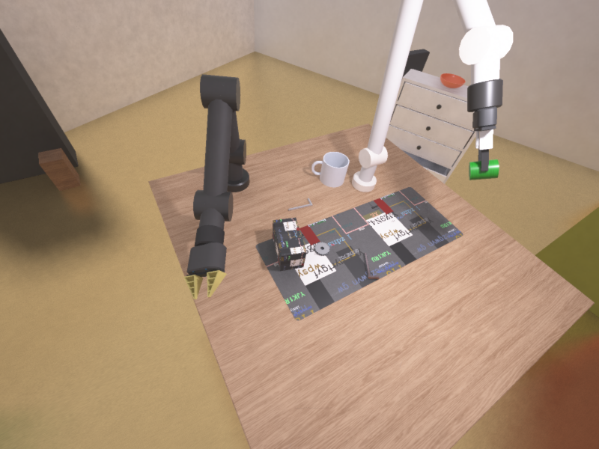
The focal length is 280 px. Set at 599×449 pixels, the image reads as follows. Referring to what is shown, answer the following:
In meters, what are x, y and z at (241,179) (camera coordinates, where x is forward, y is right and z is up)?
(0.939, -0.194, 0.152)

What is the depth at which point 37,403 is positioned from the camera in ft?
3.685

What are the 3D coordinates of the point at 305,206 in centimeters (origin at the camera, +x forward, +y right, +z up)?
(92.8, 2.1, 6.1)

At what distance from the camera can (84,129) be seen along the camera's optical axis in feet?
7.521

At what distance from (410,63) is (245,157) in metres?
1.581

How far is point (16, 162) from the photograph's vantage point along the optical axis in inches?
70.72

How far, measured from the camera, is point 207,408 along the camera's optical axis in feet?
3.822

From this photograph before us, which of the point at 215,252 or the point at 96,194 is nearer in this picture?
the point at 215,252

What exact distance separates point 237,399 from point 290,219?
1.448ft

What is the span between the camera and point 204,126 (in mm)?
2474

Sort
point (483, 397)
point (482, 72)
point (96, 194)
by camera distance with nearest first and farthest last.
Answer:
point (482, 72)
point (483, 397)
point (96, 194)

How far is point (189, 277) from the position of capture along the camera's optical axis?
62.7 centimetres

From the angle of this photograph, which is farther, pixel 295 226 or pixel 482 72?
pixel 295 226

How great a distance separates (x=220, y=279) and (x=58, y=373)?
45.63 inches

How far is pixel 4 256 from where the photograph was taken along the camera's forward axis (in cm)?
151.4

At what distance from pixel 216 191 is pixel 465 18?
63.6 centimetres

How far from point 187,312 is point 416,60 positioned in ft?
6.864

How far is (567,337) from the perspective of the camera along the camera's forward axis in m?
1.519

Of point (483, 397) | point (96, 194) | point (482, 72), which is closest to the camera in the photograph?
point (482, 72)

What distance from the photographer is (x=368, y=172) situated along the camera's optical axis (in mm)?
958

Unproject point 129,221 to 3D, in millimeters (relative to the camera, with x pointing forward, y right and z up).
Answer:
(1742, -1053, 21)

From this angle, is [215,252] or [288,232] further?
[288,232]

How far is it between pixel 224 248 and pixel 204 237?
0.166 ft
